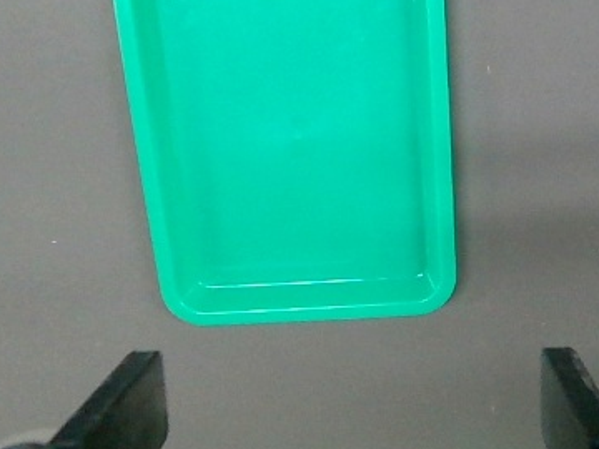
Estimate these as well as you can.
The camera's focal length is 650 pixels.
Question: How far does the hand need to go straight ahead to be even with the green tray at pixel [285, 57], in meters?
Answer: 0.396

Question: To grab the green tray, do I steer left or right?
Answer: left

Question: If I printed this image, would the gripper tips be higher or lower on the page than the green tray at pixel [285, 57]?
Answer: lower

